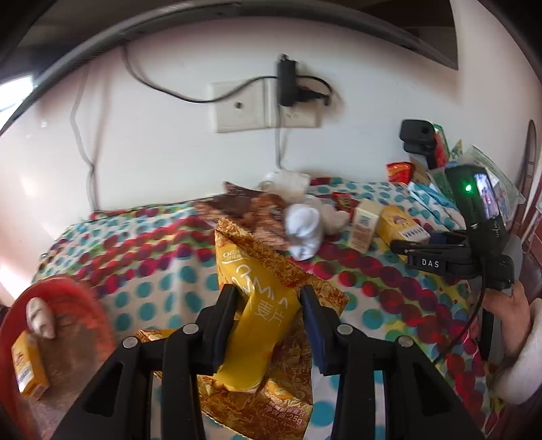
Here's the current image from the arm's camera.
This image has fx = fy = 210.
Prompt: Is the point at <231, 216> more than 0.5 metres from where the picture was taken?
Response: No

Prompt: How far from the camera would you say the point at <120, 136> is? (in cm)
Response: Around 26.5 centimetres

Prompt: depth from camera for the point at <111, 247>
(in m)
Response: Around 0.271 metres

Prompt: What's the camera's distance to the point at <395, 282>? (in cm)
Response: Around 21.1 centimetres

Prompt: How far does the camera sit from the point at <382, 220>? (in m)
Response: Around 0.261 metres

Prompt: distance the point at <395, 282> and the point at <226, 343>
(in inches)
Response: Around 8.5 inches

